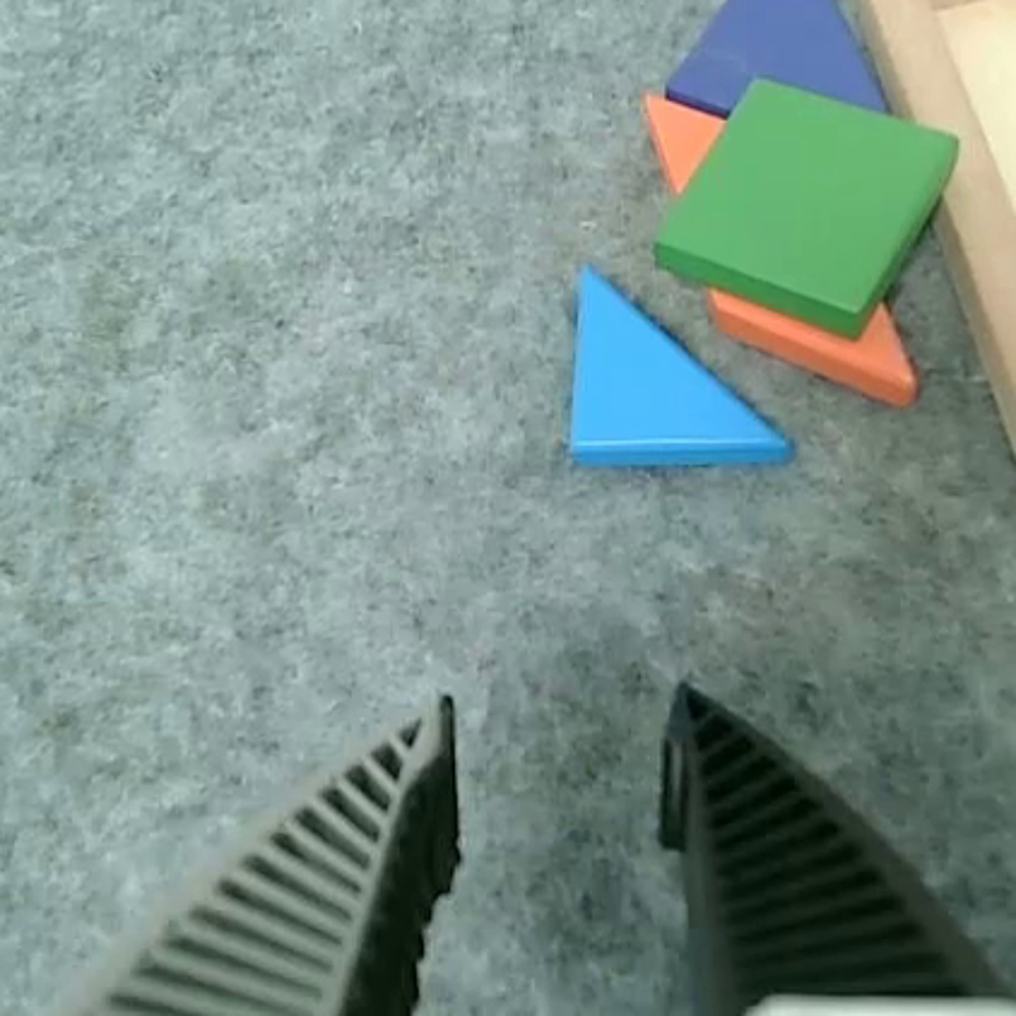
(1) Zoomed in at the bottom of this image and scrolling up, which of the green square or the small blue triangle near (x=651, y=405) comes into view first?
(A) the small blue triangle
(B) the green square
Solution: (A)
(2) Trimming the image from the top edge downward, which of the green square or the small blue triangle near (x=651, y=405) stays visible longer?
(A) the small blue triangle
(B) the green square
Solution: (A)
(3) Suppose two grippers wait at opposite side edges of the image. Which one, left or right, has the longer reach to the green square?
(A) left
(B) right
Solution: (A)
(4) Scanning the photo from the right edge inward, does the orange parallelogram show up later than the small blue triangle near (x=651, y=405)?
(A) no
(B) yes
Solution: (A)
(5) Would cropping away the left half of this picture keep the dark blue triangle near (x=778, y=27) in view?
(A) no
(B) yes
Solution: (B)
